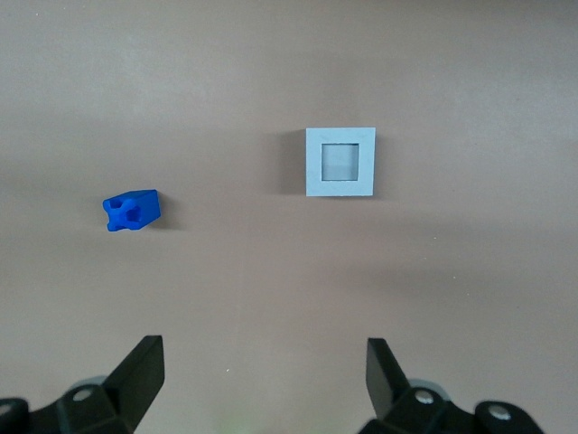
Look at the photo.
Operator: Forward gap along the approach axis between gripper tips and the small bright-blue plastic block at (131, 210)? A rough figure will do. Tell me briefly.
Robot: Approx. 336 mm.
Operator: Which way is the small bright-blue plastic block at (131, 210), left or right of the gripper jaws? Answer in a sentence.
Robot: It's left for the small bright-blue plastic block at (131, 210).
